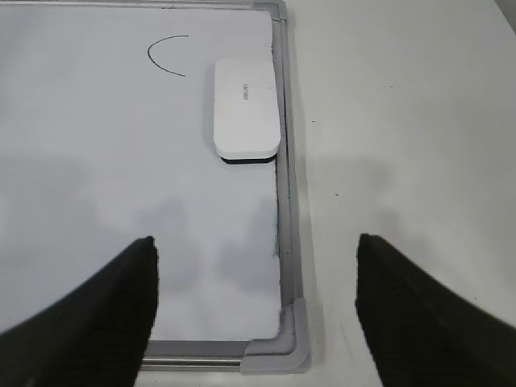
Operator: how far do I still have to push forward to be even with the eraser at (x=246, y=108)
Robot: 25.8cm
